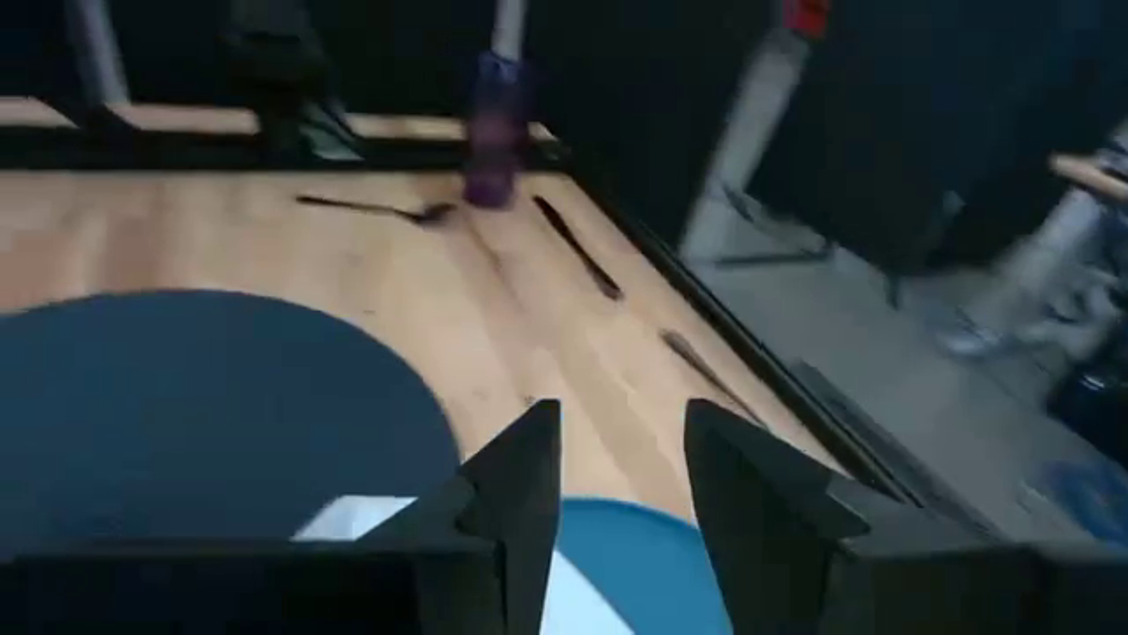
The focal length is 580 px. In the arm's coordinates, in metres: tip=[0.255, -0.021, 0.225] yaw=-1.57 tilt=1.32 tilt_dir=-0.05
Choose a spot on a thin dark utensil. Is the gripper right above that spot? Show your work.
Thin dark utensil: at (675, 341)
Where the gripper would land: below the image
Error right in the image ≈ 0.137 m
Error up in the image ≈ 0.358 m
Image right, in the arm's axes = (cos(yaw), sin(yaw)) = (cos(-1.57), sin(-1.57)) = (0.001, -1.000)
Image up, in the arm's axes = (-sin(yaw), cos(yaw)) = (1.000, 0.001)
Move = error right * image right + error up * image up = 0.137 * (0.001, -1.000) + 0.358 * (1.000, 0.001) = (0.358, -0.137) m
Goal = tip + move = (0.255, -0.021) + (0.358, -0.137) = (0.613, -0.158) m
Length of the move = sqrt(0.358^2 + (-0.137)^2) = 0.383 m
Lined up (within 0.02 m)? 0.383 >= 0.02, so no
